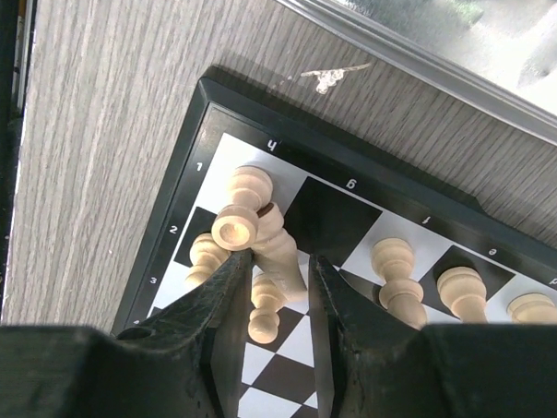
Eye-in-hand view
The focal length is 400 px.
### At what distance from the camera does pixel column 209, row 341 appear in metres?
0.074 metres

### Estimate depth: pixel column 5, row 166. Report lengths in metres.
0.176 metres

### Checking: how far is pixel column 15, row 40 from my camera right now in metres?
0.145 metres

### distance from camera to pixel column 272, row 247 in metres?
0.140 metres

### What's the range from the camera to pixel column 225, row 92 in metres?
0.132 metres

